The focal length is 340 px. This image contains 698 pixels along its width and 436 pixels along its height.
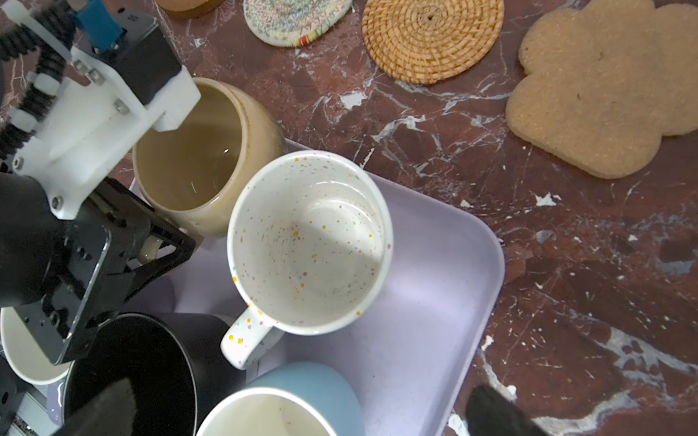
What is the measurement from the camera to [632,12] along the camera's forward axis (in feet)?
0.86

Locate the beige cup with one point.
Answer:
[191,164]

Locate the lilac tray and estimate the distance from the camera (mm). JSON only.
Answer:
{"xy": [425, 319], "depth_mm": 253}

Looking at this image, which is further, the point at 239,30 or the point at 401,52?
the point at 239,30

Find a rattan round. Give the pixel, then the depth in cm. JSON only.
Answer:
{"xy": [432, 18], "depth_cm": 28.4}

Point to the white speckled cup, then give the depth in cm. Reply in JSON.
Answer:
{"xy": [310, 242], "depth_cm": 26.8}

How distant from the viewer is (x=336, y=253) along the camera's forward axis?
0.27 meters

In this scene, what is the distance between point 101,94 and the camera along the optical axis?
138 mm

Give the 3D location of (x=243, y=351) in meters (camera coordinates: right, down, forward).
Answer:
(-0.058, 0.068, 0.179)

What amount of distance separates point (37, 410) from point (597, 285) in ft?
1.55

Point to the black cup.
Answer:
[134, 397]

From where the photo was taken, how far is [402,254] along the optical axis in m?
0.26

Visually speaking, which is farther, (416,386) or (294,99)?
(294,99)

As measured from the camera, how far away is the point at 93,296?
0.13 meters

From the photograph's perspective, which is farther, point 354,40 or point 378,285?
point 354,40

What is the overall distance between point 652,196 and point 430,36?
0.18m

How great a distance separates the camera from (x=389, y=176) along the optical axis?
10.84 inches

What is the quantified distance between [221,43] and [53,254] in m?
0.25

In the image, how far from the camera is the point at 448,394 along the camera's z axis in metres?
0.24

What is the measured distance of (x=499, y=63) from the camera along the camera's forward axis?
0.908ft

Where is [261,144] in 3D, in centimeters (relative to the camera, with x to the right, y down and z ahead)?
(-5.4, -4.2, 20.0)

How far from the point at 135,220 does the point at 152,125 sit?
4.5 centimetres
